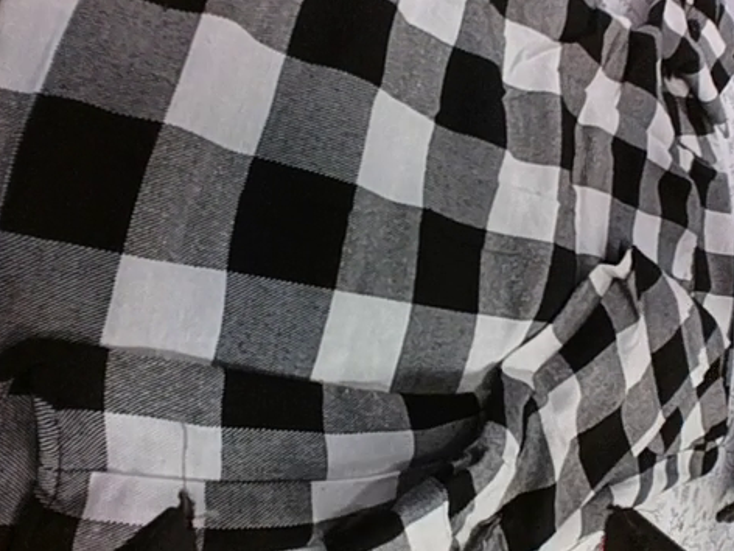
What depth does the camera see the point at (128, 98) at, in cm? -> 14.1 cm.
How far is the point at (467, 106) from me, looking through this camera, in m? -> 0.234 m.
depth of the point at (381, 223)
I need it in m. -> 0.203 m.
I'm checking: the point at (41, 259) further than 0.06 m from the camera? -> Yes.
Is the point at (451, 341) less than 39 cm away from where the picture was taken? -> Yes.
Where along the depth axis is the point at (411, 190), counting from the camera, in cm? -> 21.4 cm.
